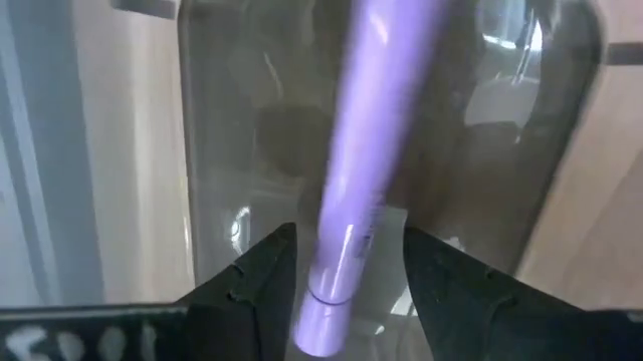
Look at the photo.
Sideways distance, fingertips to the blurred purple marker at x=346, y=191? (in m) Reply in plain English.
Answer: The left/right gap between the gripper fingers and the blurred purple marker at x=346, y=191 measures 0.004 m left.
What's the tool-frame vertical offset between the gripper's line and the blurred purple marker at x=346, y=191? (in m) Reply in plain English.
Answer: In the tool frame, the up-or-down offset from the tool line to the blurred purple marker at x=346, y=191 is 0.022 m up.
